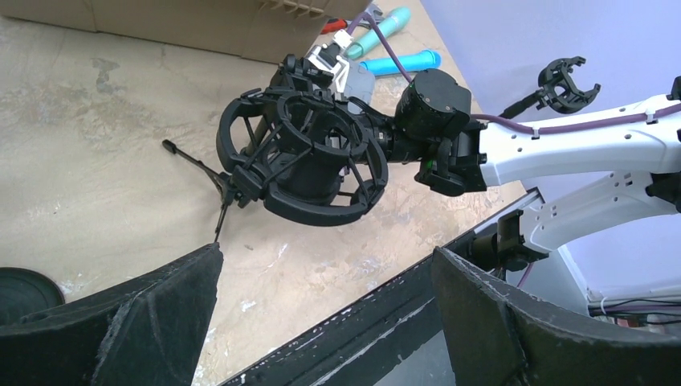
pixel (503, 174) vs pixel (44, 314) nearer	Pixel (44, 314).
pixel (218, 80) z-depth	550mm.
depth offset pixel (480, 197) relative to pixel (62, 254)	363mm.
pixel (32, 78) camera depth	430mm.
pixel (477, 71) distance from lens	856mm.
